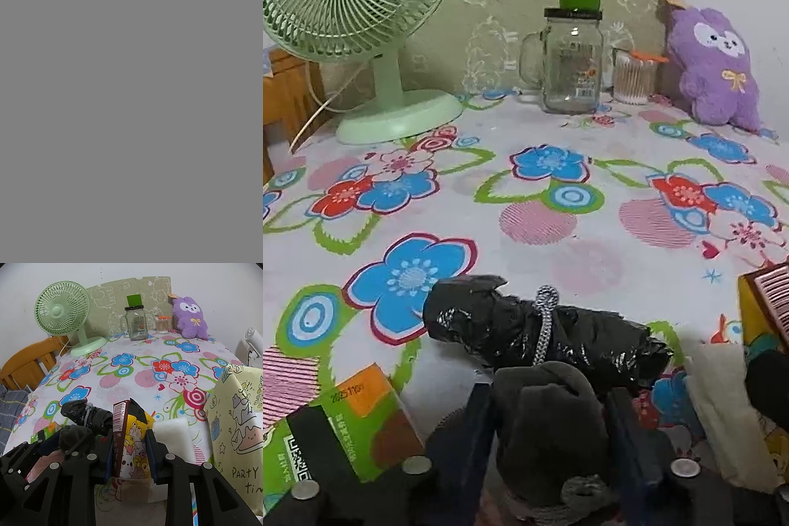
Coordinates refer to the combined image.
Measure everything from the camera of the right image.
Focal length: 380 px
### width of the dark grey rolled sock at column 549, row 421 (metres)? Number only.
0.029

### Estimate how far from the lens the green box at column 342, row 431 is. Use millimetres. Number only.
123

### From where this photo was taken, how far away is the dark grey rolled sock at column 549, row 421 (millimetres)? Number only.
96

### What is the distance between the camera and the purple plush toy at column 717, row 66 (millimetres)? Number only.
420

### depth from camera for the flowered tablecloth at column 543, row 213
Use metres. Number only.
0.268

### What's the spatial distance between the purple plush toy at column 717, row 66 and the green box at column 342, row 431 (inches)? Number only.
22.8

